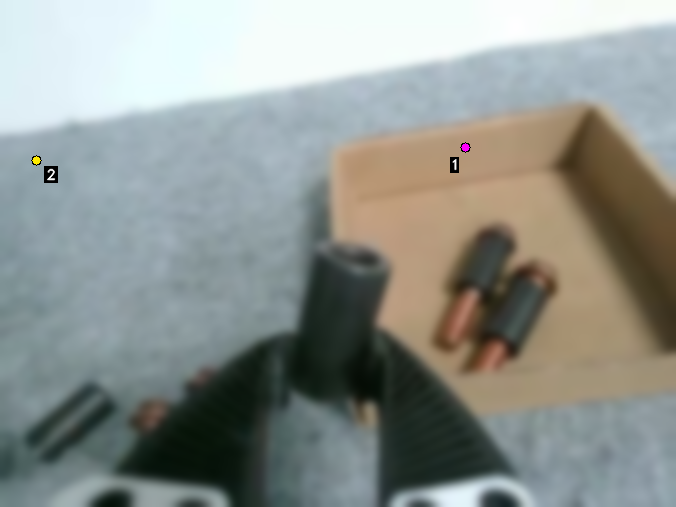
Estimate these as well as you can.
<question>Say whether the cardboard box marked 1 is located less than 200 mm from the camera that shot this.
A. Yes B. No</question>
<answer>B</answer>
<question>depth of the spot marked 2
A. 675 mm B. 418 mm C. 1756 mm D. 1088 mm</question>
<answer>B</answer>
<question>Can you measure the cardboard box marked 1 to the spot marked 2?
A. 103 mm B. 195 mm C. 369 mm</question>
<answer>C</answer>
